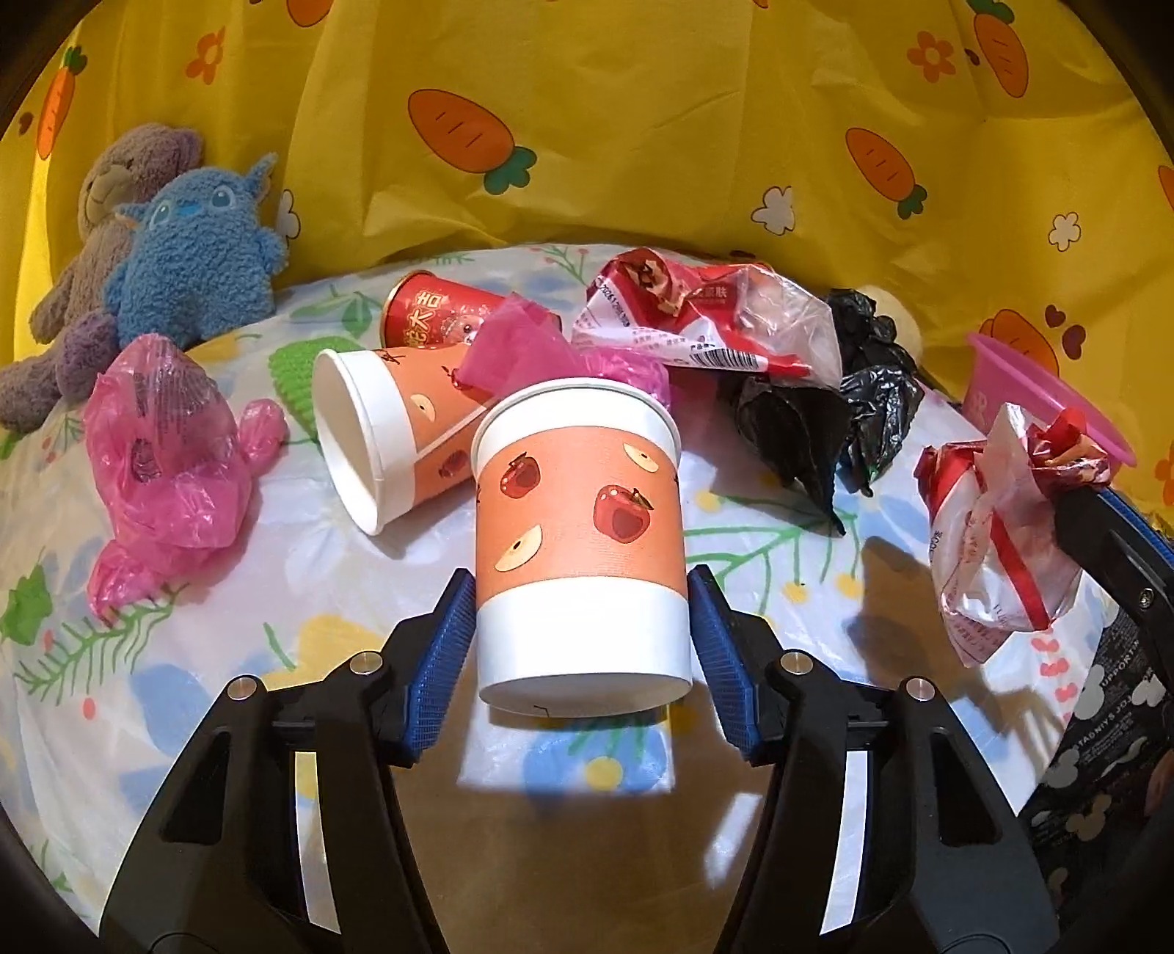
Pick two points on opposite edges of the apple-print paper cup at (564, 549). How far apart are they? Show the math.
True span: about 5.3 cm
Edge pixels: (475, 553), (683, 544)
Span in the image = sqrt((683 - 475)^2 + (553 - 544)^2) = 208 px
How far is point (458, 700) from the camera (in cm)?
11.8
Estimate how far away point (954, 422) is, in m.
0.29
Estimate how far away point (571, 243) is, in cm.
46.8
